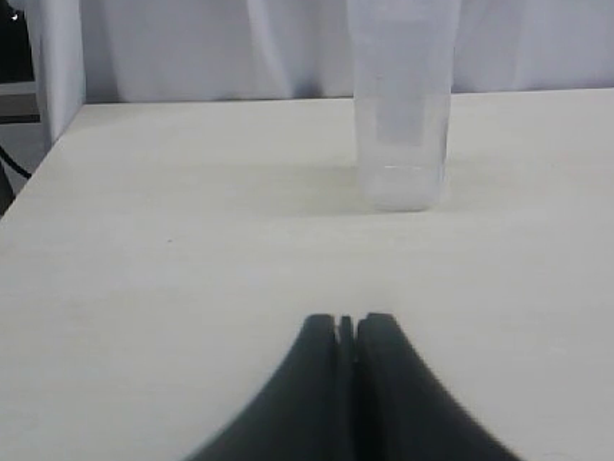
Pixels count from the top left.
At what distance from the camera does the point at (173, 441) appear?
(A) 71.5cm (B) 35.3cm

B

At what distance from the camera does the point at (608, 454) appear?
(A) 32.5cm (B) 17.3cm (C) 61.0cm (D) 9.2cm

A

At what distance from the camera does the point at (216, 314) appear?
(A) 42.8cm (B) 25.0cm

A

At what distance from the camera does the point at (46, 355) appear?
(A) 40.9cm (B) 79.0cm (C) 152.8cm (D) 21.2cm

A

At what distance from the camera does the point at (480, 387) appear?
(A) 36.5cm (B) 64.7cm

A

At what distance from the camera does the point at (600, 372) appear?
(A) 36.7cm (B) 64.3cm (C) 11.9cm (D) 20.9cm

A

